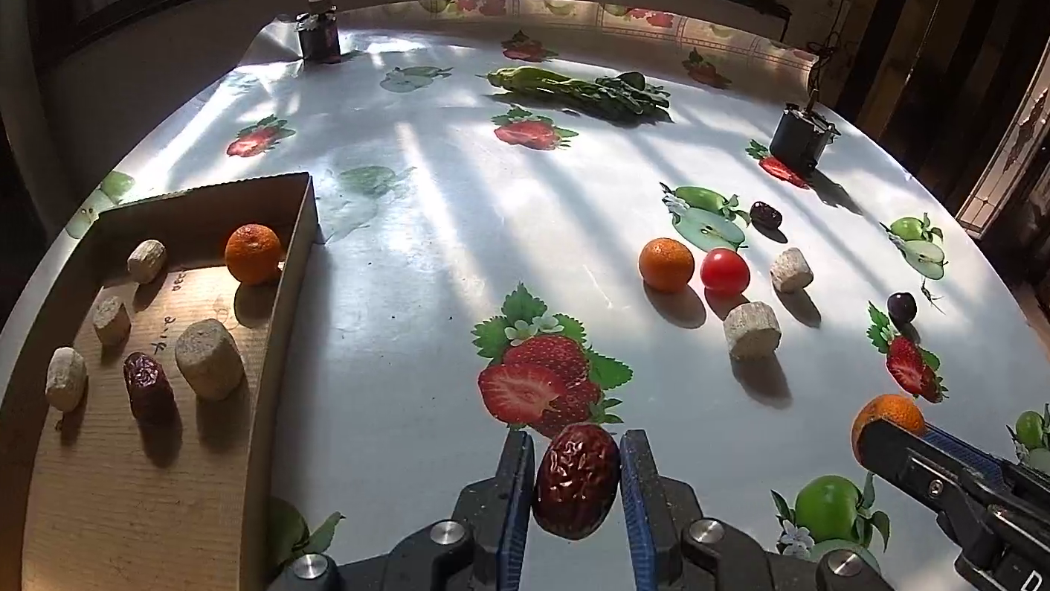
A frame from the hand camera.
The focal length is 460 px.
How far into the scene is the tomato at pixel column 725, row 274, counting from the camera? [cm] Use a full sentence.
The estimated depth of the tomato at pixel column 725, row 274 from the camera is 26.4 centimetres.
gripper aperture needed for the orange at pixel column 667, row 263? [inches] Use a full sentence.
A grasp on the orange at pixel column 667, row 263 requires a jaw opening of about 1.3 inches.
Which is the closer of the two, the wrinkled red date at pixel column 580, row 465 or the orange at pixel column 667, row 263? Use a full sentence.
Comparing the wrinkled red date at pixel column 580, row 465 and the orange at pixel column 667, row 263, the smaller distance from the camera belongs to the wrinkled red date.
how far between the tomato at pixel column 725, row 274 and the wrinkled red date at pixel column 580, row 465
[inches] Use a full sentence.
A string stretched from the tomato at pixel column 725, row 274 to the wrinkled red date at pixel column 580, row 465 would measure 7.4 inches.
